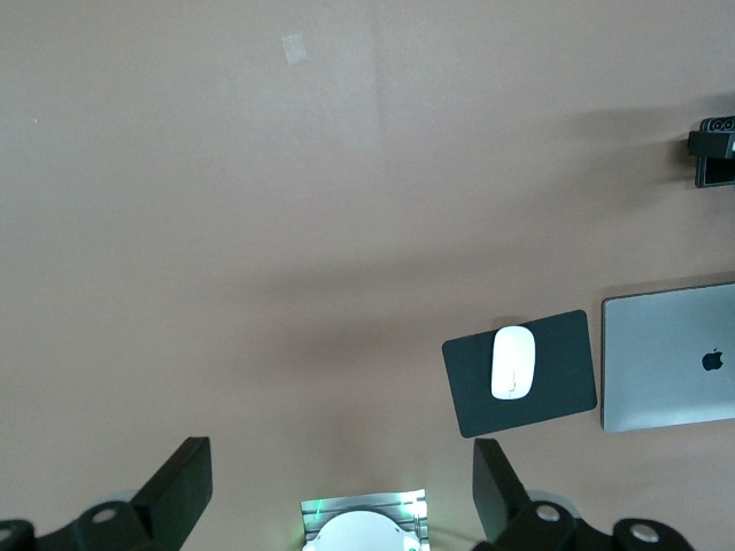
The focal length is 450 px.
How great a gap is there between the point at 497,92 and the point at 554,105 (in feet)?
0.236

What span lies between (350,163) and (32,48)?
1.294ft

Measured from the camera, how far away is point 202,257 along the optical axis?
0.588 m

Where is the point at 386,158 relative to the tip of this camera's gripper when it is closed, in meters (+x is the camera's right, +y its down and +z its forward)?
(0.030, -0.215, 0.394)

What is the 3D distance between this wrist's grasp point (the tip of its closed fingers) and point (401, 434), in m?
0.528

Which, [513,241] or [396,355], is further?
[396,355]

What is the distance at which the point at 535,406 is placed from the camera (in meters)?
0.651

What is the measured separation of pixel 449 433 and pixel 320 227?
358 millimetres

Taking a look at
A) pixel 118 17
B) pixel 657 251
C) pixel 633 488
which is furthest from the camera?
pixel 633 488

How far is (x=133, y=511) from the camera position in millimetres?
107

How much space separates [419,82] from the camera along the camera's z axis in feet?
1.754

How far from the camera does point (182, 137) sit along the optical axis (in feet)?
1.799

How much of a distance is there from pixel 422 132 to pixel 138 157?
1.169 feet

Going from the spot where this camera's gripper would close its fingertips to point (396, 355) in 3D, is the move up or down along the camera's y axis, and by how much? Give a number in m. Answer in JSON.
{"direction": "down", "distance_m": 0.043}

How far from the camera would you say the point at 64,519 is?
69.5 cm

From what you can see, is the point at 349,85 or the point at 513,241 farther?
the point at 513,241

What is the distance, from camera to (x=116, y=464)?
67.1 cm

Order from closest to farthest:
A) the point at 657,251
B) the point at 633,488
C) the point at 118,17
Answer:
the point at 118,17 < the point at 657,251 < the point at 633,488

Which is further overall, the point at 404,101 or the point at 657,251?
the point at 657,251

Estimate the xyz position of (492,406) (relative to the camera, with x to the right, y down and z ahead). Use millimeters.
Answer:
(177, 185, 650)

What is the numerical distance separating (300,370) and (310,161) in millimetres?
288

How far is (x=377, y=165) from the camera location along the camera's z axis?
0.560 m

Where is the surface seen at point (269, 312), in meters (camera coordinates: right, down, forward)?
(-0.139, 0.044, 0.610)

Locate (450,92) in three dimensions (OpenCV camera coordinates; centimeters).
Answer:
(9.7, -22.8, 53.8)

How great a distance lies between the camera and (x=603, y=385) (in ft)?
2.093

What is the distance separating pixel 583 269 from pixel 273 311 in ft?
1.392

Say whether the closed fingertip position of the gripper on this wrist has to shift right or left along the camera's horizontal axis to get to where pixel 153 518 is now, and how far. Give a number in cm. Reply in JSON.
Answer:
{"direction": "left", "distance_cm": 4.5}
